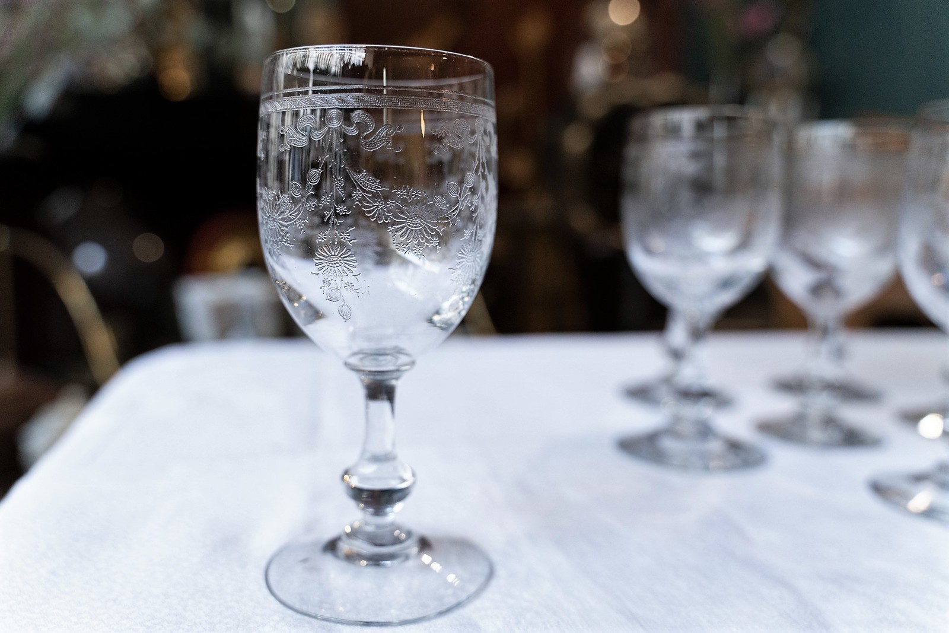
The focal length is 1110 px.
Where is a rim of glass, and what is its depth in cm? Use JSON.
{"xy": [379, 47], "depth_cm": 29.1}
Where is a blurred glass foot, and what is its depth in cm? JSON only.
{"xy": [693, 451], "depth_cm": 44.2}
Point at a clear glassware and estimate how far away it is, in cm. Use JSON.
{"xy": [376, 288], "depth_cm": 29.2}
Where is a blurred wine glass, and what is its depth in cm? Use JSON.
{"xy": [700, 251], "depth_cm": 45.8}
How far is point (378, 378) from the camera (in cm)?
31.5
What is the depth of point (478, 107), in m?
0.307
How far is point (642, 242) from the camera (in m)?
0.467
